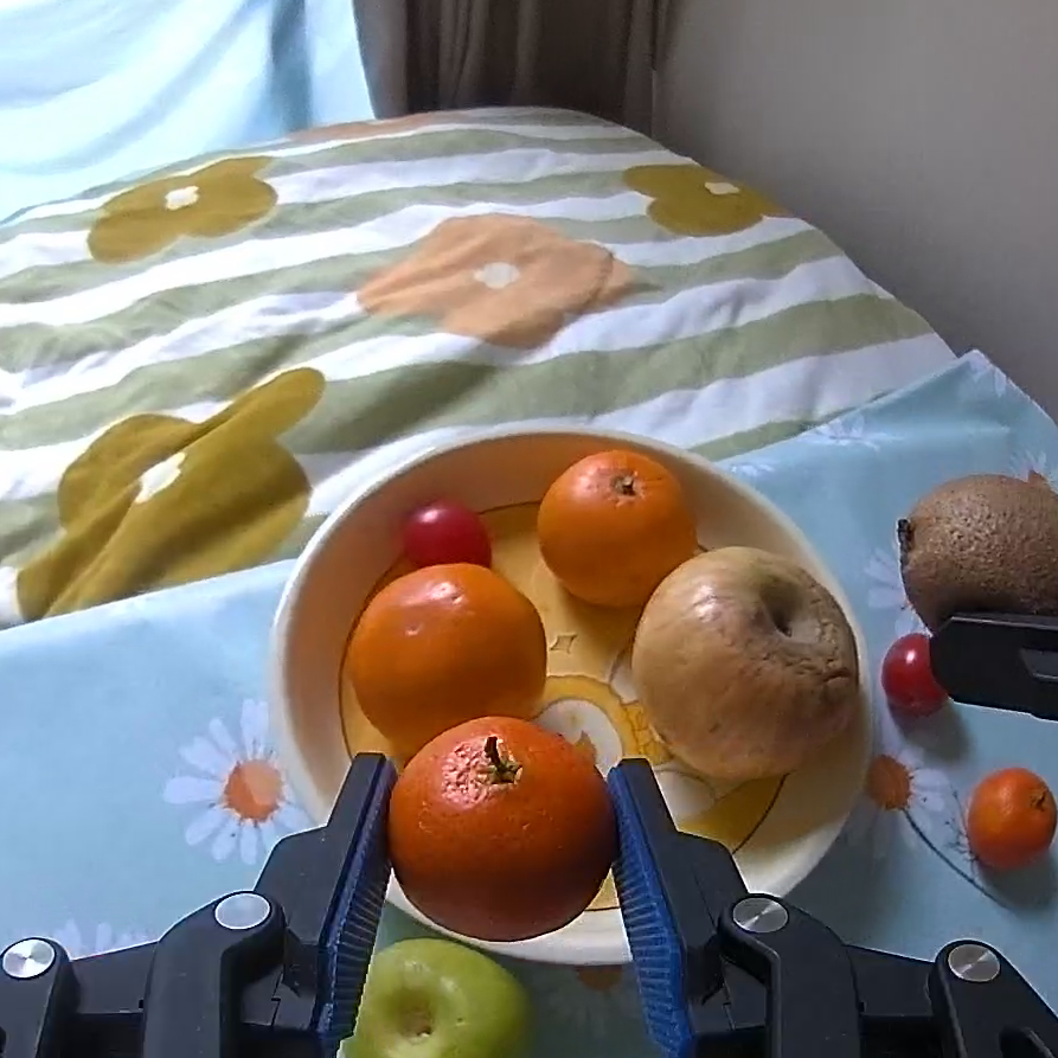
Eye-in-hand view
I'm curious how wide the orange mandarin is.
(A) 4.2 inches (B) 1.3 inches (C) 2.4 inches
(B)
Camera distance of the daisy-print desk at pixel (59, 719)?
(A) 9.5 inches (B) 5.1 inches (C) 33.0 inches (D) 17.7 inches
(A)
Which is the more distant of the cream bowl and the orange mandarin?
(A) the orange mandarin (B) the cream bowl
(B)
